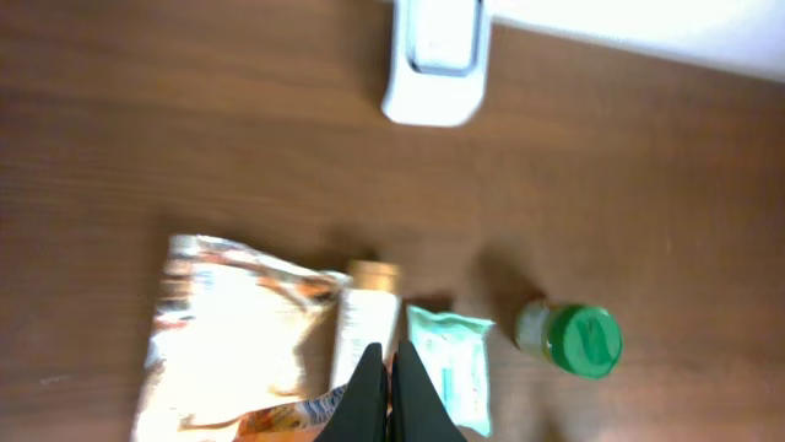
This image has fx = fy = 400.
In the camera view, does sliding the green-lidded jar toward the teal packet at x=445, y=333 mean moving it left or right? -> left
If the picture were mirrored horizontally, on which side of the green-lidded jar would the teal packet at x=445, y=333 show up, right or left? -> right
